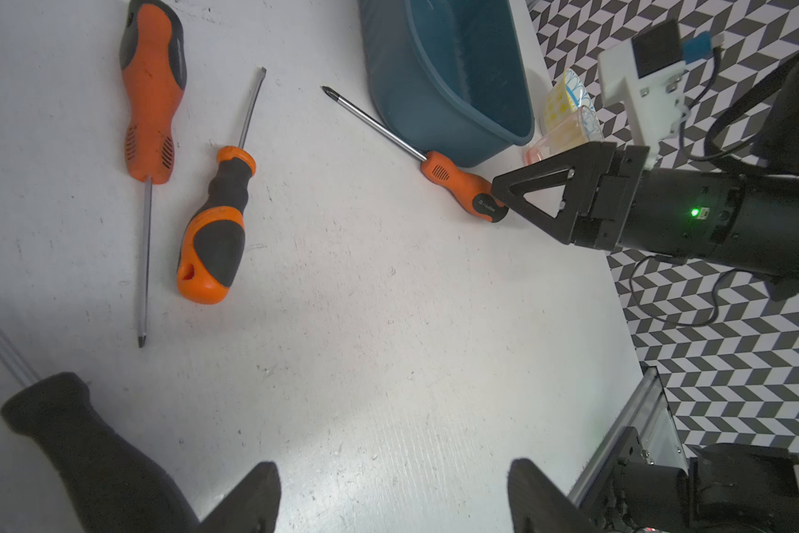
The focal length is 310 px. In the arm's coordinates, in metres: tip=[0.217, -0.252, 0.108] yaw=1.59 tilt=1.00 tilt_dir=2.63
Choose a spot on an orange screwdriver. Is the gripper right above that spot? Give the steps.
Orange screwdriver: at (442, 173)
Going straight down, the gripper lands at: (268, 438)
Gap right in the image ≈ 0.130 m
Gap up in the image ≈ 0.200 m
Image right, in the arm's axes = (cos(yaw), sin(yaw)) = (cos(1.59), sin(1.59)) = (-0.019, 1.000)
Image up, in the arm's axes = (-sin(yaw), cos(yaw)) = (-1.000, -0.019)
Move = gap right * image right + gap up * image up = 0.130 * (-0.019, 1.000) + 0.200 * (-1.000, -0.019) = (-0.202, 0.126) m
Target = tip + move = (0.217, -0.252) + (-0.202, 0.126) = (0.015, -0.126) m
Length of the move = sqrt((-0.202)^2 + 0.126^2) = 0.238 m
Lined up (within 0.02 m)? 0.238 >= 0.02, so no
